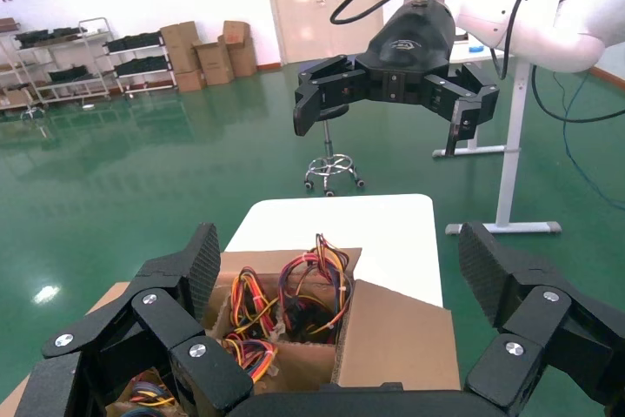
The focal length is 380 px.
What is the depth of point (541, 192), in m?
2.062
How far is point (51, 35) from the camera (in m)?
4.784
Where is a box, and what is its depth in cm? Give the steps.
Position in the image: (214, 59)
Edges: (201, 65), (228, 56)
Span in pixels = sqrt((228 - 201)**2 + (65 - 56)**2) = 28 px
Physical span ~ 38.7 cm
Depth = focal length * physical span / span in pixels = 380 * 38.7 / 28 = 525.2 cm
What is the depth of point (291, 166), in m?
2.989
